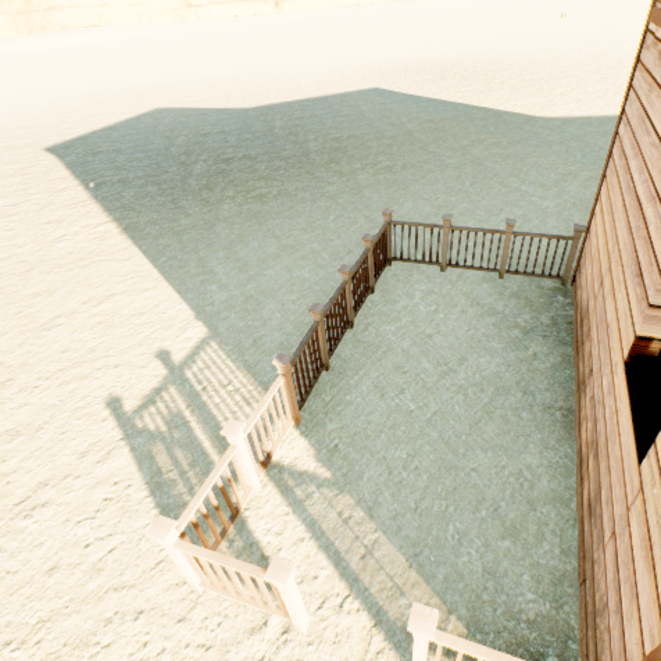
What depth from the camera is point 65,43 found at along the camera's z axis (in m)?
54.0

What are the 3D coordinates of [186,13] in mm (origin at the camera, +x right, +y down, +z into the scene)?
(-21831, -48738, 73114)

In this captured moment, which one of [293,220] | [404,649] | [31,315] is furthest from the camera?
[293,220]

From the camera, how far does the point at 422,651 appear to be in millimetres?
2854

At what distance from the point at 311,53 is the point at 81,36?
1503 inches

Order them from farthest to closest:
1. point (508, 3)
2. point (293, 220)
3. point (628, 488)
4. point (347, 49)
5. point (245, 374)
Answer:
point (508, 3), point (347, 49), point (293, 220), point (245, 374), point (628, 488)

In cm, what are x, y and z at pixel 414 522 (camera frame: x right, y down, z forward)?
(83, 189, 420)

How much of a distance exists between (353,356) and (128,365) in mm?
3270

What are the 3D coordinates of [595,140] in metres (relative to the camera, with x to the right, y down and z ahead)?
(7.89, -5.59, 13.03)

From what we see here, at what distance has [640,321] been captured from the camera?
3.29m

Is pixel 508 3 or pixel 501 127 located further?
pixel 508 3

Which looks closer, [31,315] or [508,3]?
[31,315]

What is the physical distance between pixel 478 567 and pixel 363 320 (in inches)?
157

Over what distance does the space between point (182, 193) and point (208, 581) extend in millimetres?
10634

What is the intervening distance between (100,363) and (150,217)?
5509 millimetres

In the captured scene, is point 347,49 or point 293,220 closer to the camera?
point 293,220

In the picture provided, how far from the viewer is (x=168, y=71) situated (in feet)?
105

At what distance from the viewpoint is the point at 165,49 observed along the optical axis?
44812 millimetres

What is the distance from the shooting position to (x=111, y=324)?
7.56 meters

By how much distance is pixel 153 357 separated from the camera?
265 inches

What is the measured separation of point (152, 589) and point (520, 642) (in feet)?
10.5

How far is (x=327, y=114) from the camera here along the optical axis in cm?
1835

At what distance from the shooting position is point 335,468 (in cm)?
481
